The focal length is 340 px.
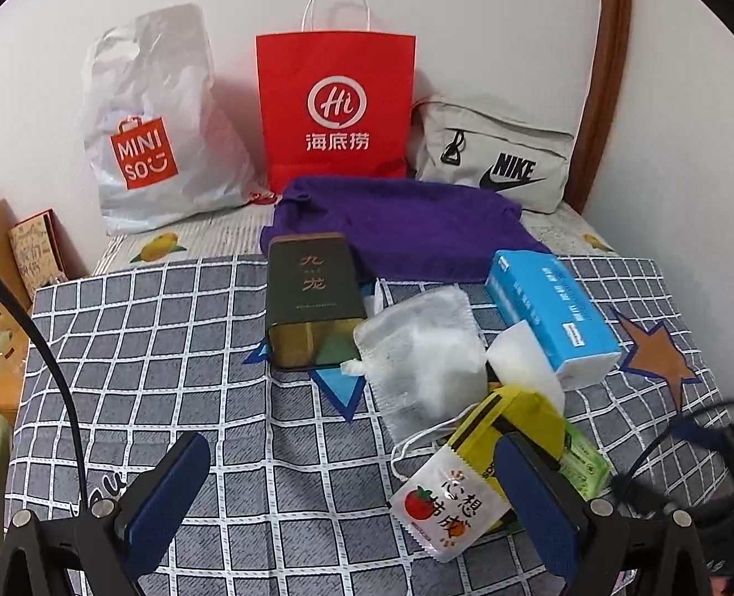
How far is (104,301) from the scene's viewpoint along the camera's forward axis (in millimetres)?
315

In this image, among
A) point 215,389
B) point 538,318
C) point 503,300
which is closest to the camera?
point 215,389

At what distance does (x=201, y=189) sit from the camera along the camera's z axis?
16.67 inches

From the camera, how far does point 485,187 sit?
1.750 ft

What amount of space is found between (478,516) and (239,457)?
0.562 feet

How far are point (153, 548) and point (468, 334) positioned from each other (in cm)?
22.0

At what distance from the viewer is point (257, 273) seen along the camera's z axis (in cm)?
36.3

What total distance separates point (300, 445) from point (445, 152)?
48.5 centimetres

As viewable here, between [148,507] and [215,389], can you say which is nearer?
[148,507]

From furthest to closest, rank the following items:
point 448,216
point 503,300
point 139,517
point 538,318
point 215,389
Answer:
point 448,216, point 503,300, point 538,318, point 215,389, point 139,517

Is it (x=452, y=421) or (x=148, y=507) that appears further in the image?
(x=452, y=421)

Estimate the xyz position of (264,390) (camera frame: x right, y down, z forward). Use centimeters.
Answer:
(-8.2, 7.3, 25.5)

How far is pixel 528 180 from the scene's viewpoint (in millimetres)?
538

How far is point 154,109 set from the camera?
315mm

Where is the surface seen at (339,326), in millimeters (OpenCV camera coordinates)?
(-21, 22, 256)

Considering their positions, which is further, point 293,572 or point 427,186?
point 427,186

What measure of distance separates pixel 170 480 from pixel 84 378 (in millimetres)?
285

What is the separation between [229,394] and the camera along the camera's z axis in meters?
0.255

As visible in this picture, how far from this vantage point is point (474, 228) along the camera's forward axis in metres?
0.479

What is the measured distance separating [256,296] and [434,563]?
29.4cm

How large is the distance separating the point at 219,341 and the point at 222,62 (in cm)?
50.7

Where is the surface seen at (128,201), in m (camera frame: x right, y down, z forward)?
(-0.341, -0.153, 0.391)

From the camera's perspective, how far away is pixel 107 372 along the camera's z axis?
25.5 cm
